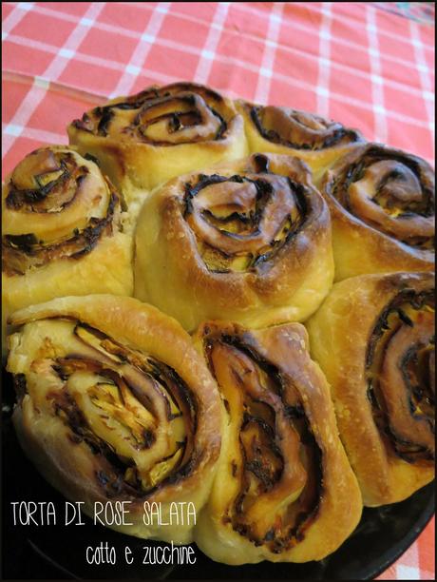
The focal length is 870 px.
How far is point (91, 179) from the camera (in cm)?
41.3
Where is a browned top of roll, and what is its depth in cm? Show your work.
Pixel: (162, 115)
Opposite edges: (73, 123), (235, 113)
Apparent size = √((235 − 73)² + (123 − 113)²) = 162 px
Physical size ≈ 8.5 cm
Depth = focal length × physical size / apparent size = 870 × 8.5 / 162 = 45.6 cm
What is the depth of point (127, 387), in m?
0.367
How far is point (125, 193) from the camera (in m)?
0.435
